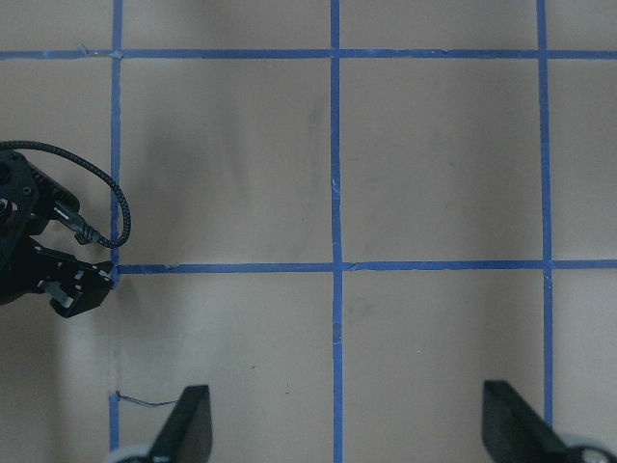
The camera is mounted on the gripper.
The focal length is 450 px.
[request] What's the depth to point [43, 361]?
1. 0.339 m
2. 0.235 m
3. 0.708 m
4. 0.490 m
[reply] 4
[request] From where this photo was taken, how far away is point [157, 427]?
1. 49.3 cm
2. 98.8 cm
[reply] 1
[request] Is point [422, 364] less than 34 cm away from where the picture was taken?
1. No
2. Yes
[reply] 1
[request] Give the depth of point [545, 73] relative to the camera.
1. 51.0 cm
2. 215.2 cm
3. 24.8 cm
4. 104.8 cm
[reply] 1
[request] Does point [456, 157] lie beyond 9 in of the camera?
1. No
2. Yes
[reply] 2
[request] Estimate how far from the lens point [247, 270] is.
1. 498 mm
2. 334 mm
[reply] 1
